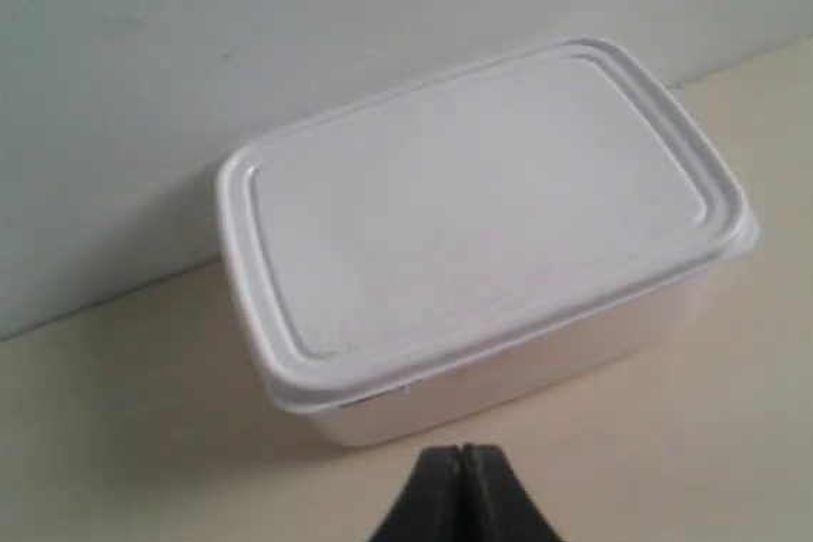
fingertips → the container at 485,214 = 15 cm
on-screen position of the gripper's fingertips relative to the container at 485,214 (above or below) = below
